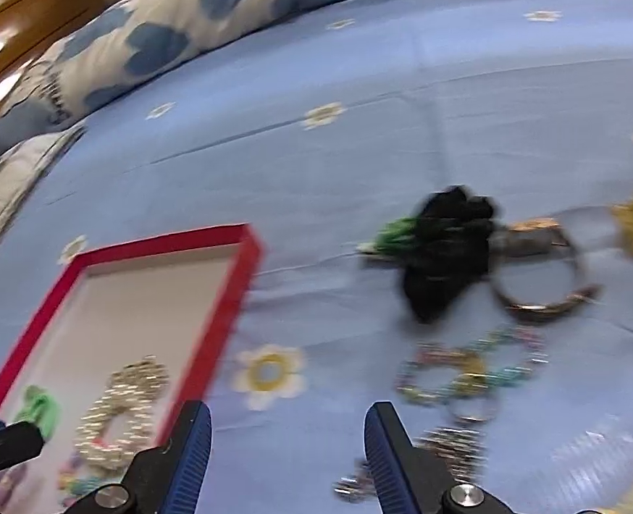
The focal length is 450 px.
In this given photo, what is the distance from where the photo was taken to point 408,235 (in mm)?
276

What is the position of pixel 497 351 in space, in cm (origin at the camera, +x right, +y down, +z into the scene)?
(9.4, 4.7, 21.3)

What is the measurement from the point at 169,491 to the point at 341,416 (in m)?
0.152

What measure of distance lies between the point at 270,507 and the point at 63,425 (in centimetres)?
18.6

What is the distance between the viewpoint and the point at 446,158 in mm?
336

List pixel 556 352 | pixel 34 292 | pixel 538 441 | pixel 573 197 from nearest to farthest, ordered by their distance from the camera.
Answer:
1. pixel 538 441
2. pixel 556 352
3. pixel 573 197
4. pixel 34 292

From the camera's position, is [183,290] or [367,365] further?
[183,290]

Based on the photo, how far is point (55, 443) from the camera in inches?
10.34

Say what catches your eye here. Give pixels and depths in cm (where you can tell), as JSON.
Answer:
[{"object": "black scrunchie", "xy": [447, 250], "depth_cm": 22.8}, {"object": "beaded bracelet", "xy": [469, 373]}, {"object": "red-rimmed tray", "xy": [158, 244], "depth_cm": 36.4}, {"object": "pearl crown bracelet", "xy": [122, 409]}, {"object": "bangle", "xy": [542, 271]}]

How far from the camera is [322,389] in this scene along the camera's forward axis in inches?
9.17

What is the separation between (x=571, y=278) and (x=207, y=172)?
0.363 metres

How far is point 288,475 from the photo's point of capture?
0.661ft

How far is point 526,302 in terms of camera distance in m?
0.227

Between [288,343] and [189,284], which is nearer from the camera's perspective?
[288,343]

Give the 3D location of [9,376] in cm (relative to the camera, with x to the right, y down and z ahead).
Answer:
(-26.5, 9.8, 31.0)

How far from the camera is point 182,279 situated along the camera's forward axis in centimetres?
34.7

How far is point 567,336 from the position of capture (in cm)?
20.3

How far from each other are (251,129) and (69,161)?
0.426 metres
